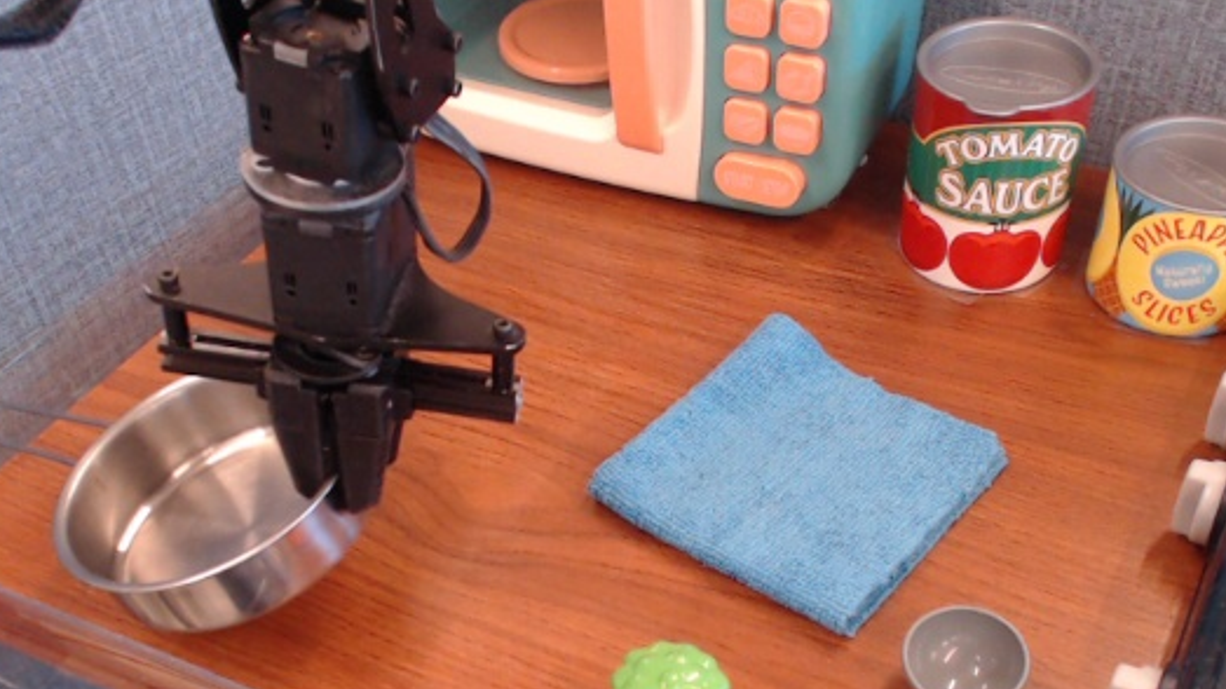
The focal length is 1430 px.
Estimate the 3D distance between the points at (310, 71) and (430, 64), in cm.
3.2
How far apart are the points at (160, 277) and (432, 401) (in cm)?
8.0
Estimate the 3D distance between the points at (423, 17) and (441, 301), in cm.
8.3
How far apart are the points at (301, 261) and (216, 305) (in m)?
0.034
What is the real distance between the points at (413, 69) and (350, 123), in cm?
2.0
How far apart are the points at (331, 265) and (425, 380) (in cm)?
4.6
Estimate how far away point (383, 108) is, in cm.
34.4
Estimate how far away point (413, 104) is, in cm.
34.6
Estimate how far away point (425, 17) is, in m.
0.338
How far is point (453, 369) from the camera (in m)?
0.404
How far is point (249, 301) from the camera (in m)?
0.387
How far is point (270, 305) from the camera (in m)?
0.386
